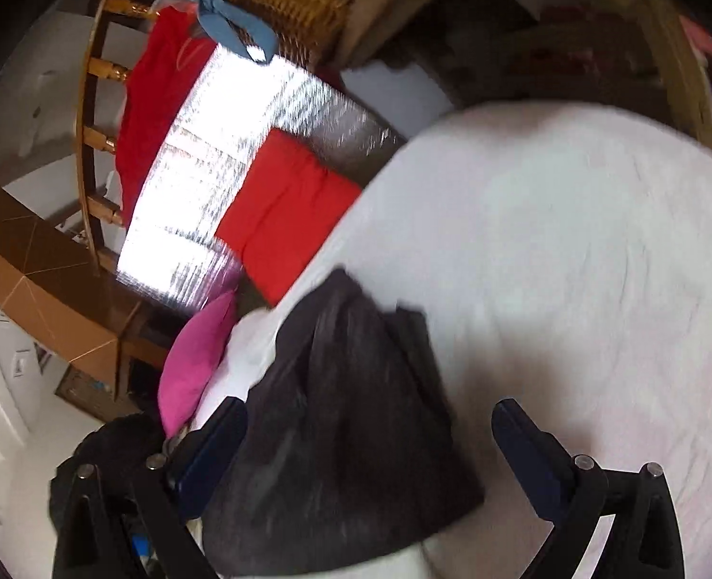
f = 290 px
Of the two, pixel x=587, y=444 and the blanket seen at x=577, y=262, which is closest to the camera? -> pixel x=587, y=444
How far apart are pixel x=170, y=102 and pixel x=587, y=444 in real space, point to point? Roughly is fine. -> 113 centimeters
Is pixel x=221, y=370 further away from the camera than pixel x=614, y=268? -> yes
Estimate how far from the lens pixel x=170, y=102 is. Roughly is fine. -> 65 centimeters
